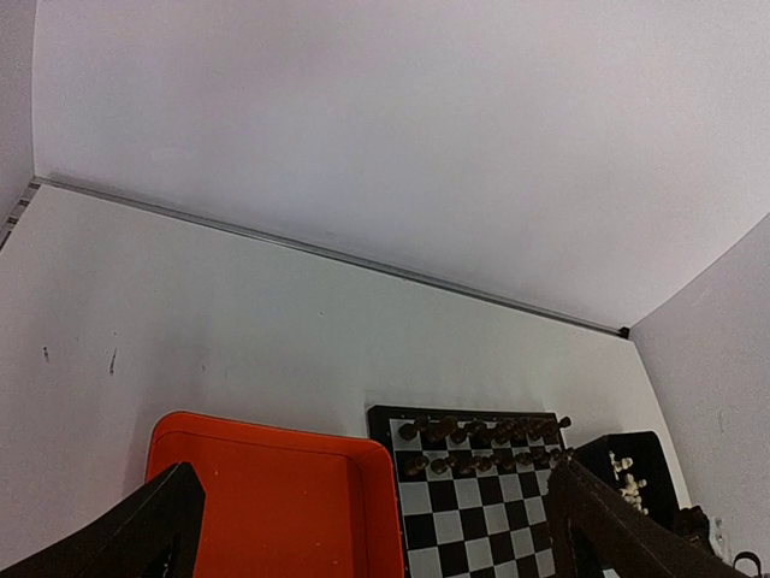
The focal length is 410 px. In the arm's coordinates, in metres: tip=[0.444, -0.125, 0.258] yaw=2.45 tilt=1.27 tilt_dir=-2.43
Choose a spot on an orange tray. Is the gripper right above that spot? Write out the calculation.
Orange tray: pixel (301, 505)
Where the gripper would land: (215, 554)
Gap right in the image ~ 0.064 m
Gap up in the image ~ 0.054 m
Image right, in the arm's axes = (cos(yaw), sin(yaw)) = (cos(2.45), sin(2.45)) = (-0.770, 0.638)
Image up, in the arm's axes = (-sin(yaw), cos(yaw)) = (-0.638, -0.770)
Move = gap right * image right + gap up * image up = 0.064 * (-0.770, 0.638) + 0.054 * (-0.638, -0.770) = (-0.084, -0.001) m
New position = tip + move = (0.444, -0.125) + (-0.084, -0.001) = (0.360, -0.126) m
Distance to move = sqrt((-0.084)**2 + (-0.001)**2) = 0.084 m
Lined up (within 0.02 m)? 0.084 >= 0.02, so no
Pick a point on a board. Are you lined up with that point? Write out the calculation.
Board: pixel (474, 524)
Where the gripper would land: (215, 554)
Gap right in the image ~ 0.238 m
Gap up in the image ~ 0.049 m
Image right, in the arm's axes = (cos(yaw), sin(yaw)) = (cos(2.45), sin(2.45)) = (-0.770, 0.638)
Image up, in the arm's axes = (-sin(yaw), cos(yaw)) = (-0.638, -0.770)
Move = gap right * image right + gap up * image up = 0.238 * (-0.770, 0.638) + 0.049 * (-0.638, -0.770) = (-0.215, 0.114) m
New position = tip + move = (0.444, -0.125) + (-0.215, 0.114) = (0.229, -0.011) m
Distance to move = sqrt((-0.215)**2 + 0.114**2) = 0.243 m
Lined up (within 0.02 m)? 0.243 >= 0.02, so no
